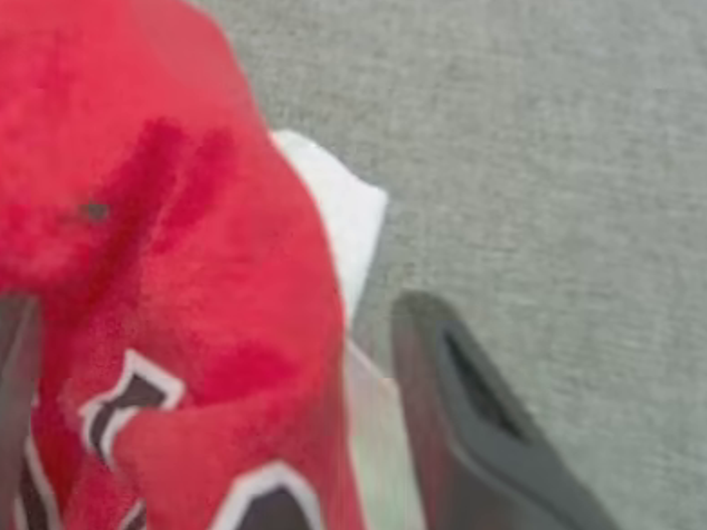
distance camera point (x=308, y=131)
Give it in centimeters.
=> It's roughly 16.9 cm from the lens.
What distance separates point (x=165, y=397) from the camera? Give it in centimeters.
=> The depth is 9.8 cm.
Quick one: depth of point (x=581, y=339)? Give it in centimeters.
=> About 16.5 cm.
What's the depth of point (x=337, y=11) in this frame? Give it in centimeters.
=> 18.4 cm, roughly.
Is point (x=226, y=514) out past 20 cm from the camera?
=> no
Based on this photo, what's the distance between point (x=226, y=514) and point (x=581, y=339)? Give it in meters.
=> ~0.093 m
